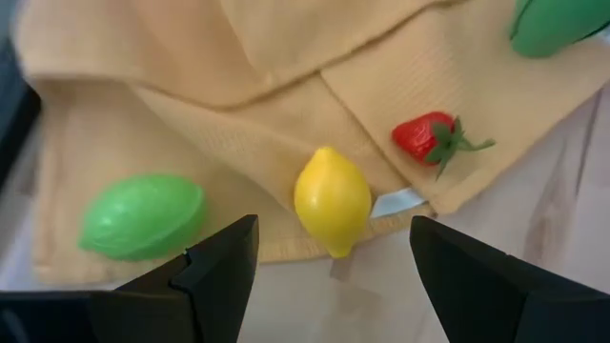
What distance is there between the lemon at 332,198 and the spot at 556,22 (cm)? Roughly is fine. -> 16
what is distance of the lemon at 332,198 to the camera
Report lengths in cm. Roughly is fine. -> 17
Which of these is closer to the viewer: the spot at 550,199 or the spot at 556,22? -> spot at 556,22
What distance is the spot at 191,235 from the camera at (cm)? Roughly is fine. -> 18
